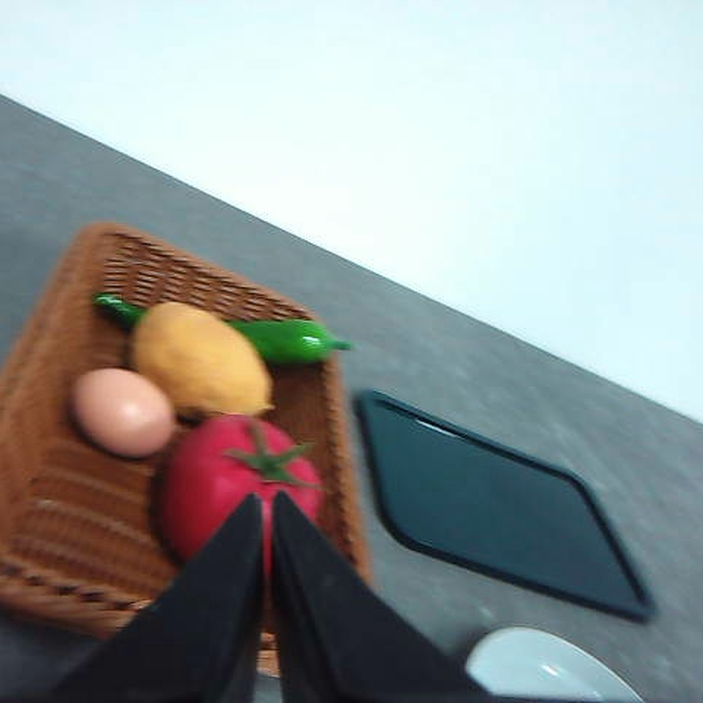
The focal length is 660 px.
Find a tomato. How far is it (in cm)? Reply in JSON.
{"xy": [232, 457], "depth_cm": 31.8}
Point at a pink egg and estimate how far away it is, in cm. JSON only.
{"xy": [120, 409], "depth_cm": 35.4}
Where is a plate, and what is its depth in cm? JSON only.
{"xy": [517, 659], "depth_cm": 41.8}
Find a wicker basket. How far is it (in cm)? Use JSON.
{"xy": [43, 520], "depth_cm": 32.2}
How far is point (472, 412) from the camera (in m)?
0.67
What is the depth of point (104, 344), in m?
0.44
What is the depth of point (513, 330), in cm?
91.5
